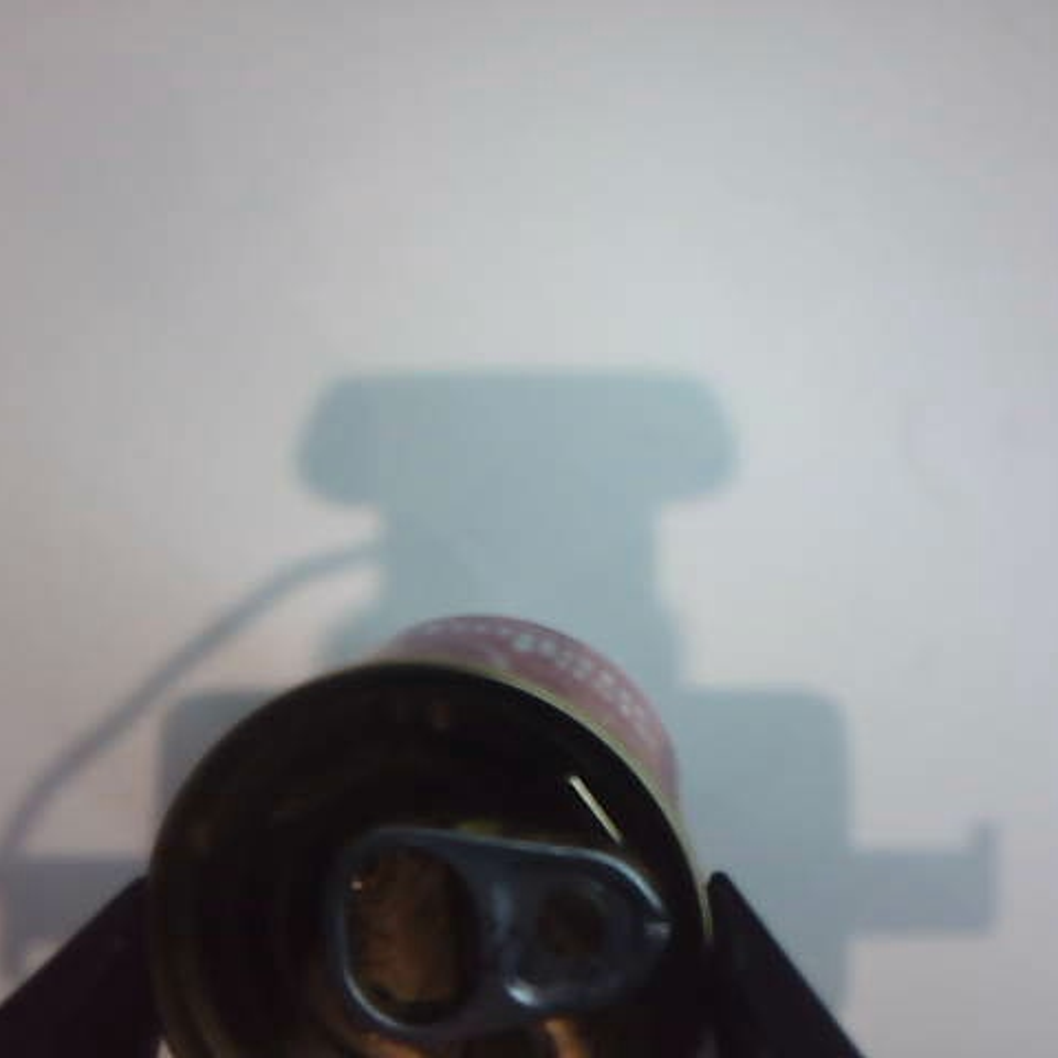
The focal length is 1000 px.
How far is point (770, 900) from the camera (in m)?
0.193
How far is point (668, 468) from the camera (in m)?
0.202
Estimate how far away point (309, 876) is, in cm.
9.7
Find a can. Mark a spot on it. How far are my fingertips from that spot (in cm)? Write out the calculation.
Where the fingertips would meet: pixel (439, 916), depth ≈ 9.6 cm
Can: pixel (483, 728), depth ≈ 9.6 cm
Forward = object depth − fingertip depth = 9.6 − 9.6 = 0.0 cm
Right of the fingertips ≈ 0.4 cm
Down from the fingertips ≈ -1.8 cm
Straight-line distance = √(forward² + right² + down²) = √(0.0² + 0.4² + (-1.8)²) = 1.8 cm
